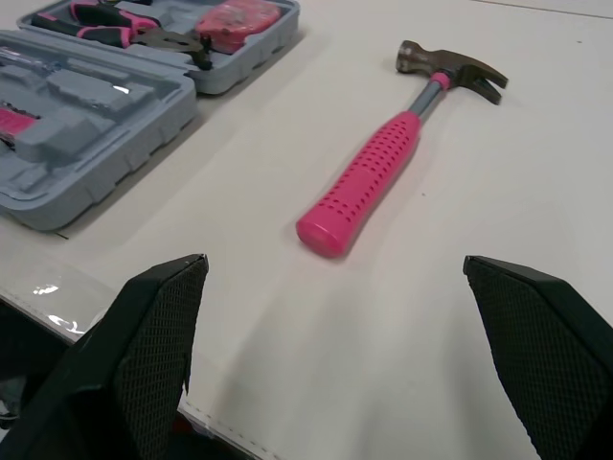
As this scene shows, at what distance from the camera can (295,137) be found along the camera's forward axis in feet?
0.671

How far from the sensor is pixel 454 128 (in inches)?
7.90

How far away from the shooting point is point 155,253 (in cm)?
16.1

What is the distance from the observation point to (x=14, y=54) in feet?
0.891

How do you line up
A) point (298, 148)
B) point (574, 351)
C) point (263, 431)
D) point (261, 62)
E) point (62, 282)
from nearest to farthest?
point (574, 351), point (263, 431), point (62, 282), point (298, 148), point (261, 62)

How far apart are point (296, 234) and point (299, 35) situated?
18.5 centimetres

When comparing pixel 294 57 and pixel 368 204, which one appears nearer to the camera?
pixel 368 204

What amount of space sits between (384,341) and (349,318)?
0.58 inches

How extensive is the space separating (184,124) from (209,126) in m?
0.014

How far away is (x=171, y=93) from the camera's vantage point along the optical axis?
208mm

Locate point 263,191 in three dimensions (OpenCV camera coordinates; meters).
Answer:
(-0.021, -0.020, 0.181)

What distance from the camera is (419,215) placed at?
0.544ft

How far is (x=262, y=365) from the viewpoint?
129 millimetres

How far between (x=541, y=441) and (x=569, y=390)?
0.014 m

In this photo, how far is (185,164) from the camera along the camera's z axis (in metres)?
0.196

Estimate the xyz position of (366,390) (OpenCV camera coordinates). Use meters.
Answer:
(0.019, 0.051, 0.121)

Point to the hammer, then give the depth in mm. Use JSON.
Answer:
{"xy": [369, 183], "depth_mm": 164}

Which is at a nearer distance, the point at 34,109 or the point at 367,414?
the point at 367,414
